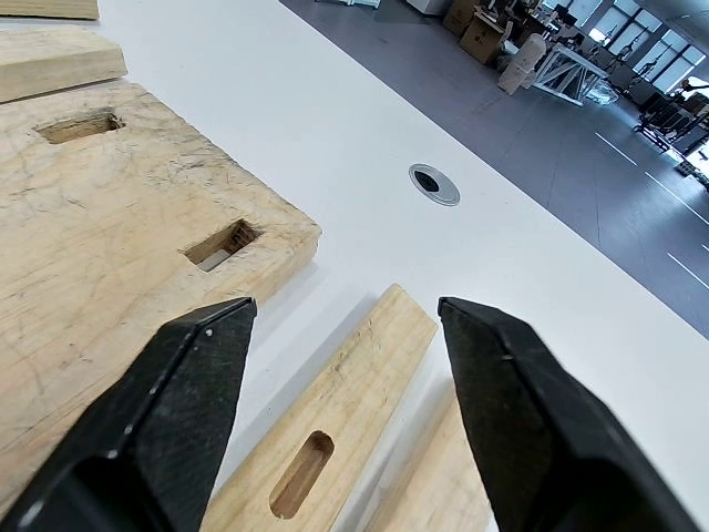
How far does the point at (23, 443) lie from the point of view of this shot? Use centimetres. Tell me briefly.
=> The camera sees the point at (23, 443) at a depth of 8.6 centimetres.
Check whether the point at (206, 339) lies at a greater depth than the point at (146, 75). Return a boolean.
=> False
Give the depth of the point at (424, 446) relative to the camera. Use centimetres. Tell me briefly.
=> The depth of the point at (424, 446) is 14.3 centimetres.
What's the range from the camera to the point at (165, 222)? Use centimetres. Tell me briefly.
=> In this image, the depth of the point at (165, 222) is roughly 14.2 centimetres.
Depth estimate for the point at (541, 208), please. Use centimetres. Tell me briefly.
=> Looking through the camera, the point at (541, 208) is about 38.4 centimetres away.
How far from the camera would you say the point at (538, 243) is? Use centimetres. Tell me briefly.
=> The point at (538, 243) is at a depth of 33.7 centimetres.
What's the straight distance from the point at (424, 446) over to the point at (146, 75)? Use centimetres. Tell me briefly.
=> As the crow flies, the point at (424, 446) to the point at (146, 75) is 28.9 centimetres.
